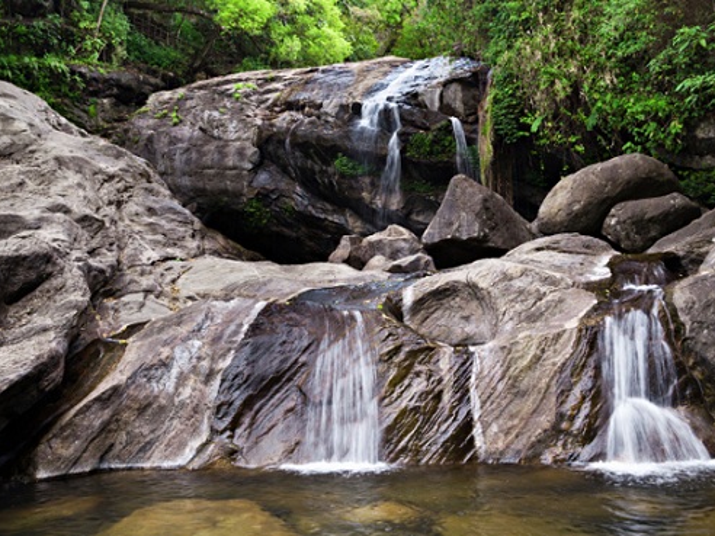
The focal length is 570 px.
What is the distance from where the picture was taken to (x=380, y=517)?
4271 millimetres

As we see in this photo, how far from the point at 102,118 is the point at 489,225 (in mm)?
12663

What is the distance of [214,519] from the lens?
14.1 ft

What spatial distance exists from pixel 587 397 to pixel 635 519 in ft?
6.99

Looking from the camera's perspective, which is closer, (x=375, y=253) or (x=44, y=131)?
(x=44, y=131)

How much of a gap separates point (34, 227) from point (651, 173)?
33.0 ft

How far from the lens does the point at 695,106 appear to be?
390 inches

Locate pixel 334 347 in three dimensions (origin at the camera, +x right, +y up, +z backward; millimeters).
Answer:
(-283, -1001, -7131)

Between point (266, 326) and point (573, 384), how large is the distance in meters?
3.76

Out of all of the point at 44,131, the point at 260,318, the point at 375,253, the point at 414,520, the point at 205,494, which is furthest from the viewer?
the point at 375,253

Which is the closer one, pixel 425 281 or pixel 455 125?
pixel 425 281

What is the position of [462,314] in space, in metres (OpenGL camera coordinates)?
(1.43, -0.63, -7.72)

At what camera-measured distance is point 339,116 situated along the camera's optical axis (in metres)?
15.6

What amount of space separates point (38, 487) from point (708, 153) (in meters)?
11.5

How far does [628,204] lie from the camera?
10033mm

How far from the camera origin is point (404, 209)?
15.5m

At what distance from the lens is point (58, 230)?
8204mm

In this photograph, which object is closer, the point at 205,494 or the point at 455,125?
the point at 205,494

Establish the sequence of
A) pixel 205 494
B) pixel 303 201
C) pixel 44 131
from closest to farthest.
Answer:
1. pixel 205 494
2. pixel 44 131
3. pixel 303 201

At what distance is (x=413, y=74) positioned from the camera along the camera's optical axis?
16.0 m

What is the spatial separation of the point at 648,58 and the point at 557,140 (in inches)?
87.4

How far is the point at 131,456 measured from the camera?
6.23 meters

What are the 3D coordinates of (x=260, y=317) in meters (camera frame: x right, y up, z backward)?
(-1.27, -0.65, -7.49)
